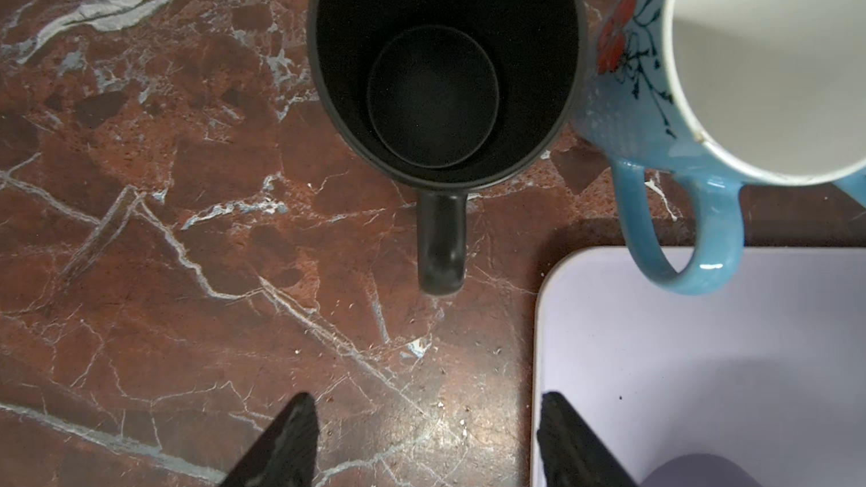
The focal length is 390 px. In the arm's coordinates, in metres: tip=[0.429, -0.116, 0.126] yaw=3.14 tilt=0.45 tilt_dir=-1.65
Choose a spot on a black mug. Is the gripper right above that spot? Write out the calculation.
Black mug: pixel (448, 26)
Spot straight below the gripper: (417, 292)
Offset right in the picture ≈ 0.016 m
Offset up in the picture ≈ 0.130 m
Picture right, in the arm's axes = (cos(yaw), sin(yaw)) = (cos(3.14), sin(3.14)) = (-1.000, 0.002)
Picture up, in the arm's axes = (-sin(yaw), cos(yaw)) = (-0.002, -1.000)
Move = offset right · picture right + offset up · picture up = 0.016 · (-1.000, 0.002) + 0.130 · (-0.002, -1.000) = (-0.016, -0.130) m
Target = tip + move = (0.429, -0.116) + (-0.016, -0.130) = (0.413, -0.246) m
Length of the move = √((-0.016)² + (-0.130)²) = 0.131 m
Lined up (within 0.02 m)? 0.131 ≥ 0.02, so no
